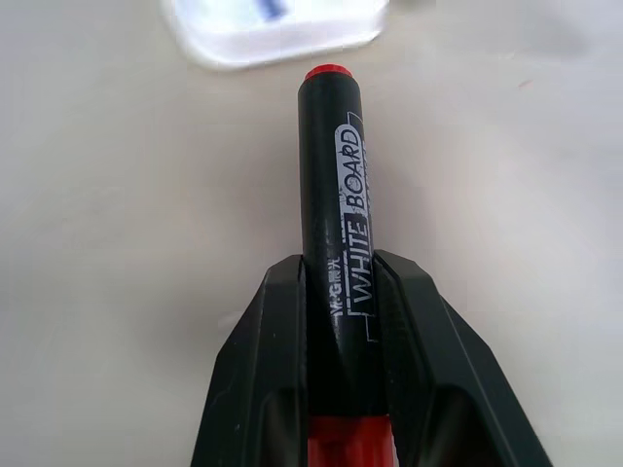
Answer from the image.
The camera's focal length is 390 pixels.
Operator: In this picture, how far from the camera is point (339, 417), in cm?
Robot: 7.4
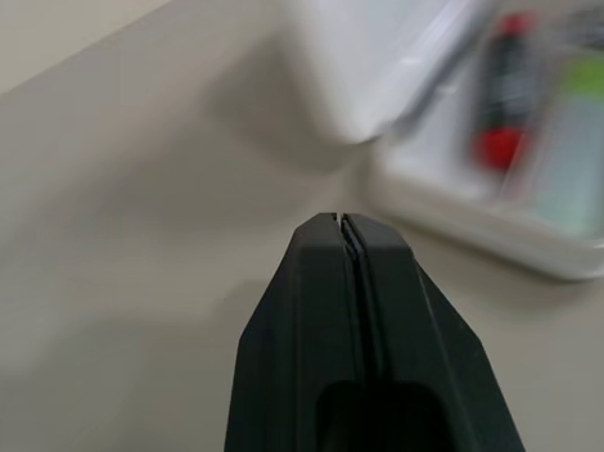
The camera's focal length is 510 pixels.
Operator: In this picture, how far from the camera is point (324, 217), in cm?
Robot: 9.0
